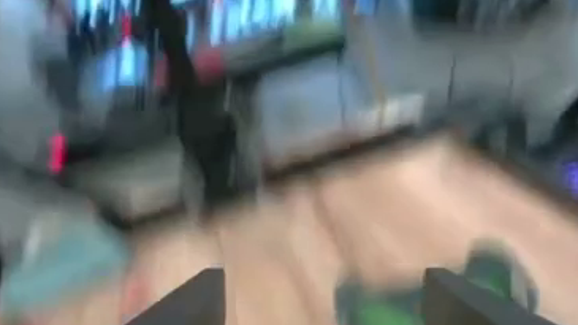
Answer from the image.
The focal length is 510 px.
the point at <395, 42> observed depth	447.7 cm
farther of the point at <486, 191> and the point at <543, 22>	the point at <543, 22>
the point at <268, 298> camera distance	56.5 cm
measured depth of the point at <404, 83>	344.0 cm
